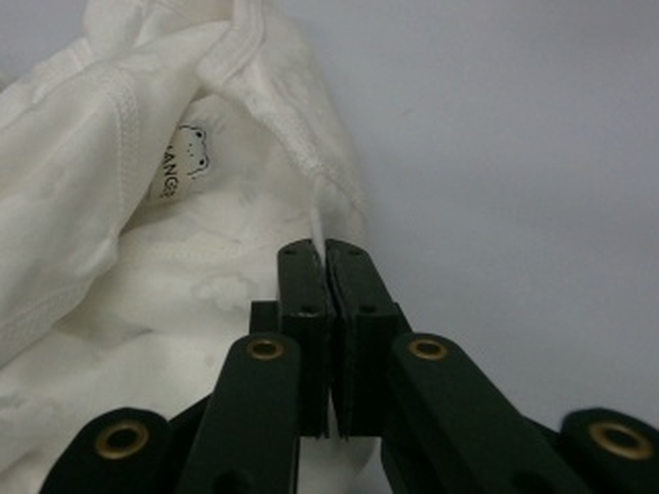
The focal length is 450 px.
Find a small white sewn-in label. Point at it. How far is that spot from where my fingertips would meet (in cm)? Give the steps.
Where the fingertips would meet: pixel (314, 280), depth ≈ 11.2 cm
Small white sewn-in label: pixel (184, 165), depth ≈ 14.0 cm
Ahead = object depth - fingertip depth = 14.0 - 11.2 = 2.8 cm
Right of the fingertips ≈ -3.8 cm
Down from the fingertips ≈ -3.4 cm
Distance = √(ahead² + right² + down²) = √(2.8² + (-3.8)² + (-3.4)²) = 5.8 cm
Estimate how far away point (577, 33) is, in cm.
18.1
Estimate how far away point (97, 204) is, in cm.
10.6
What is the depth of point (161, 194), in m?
0.14
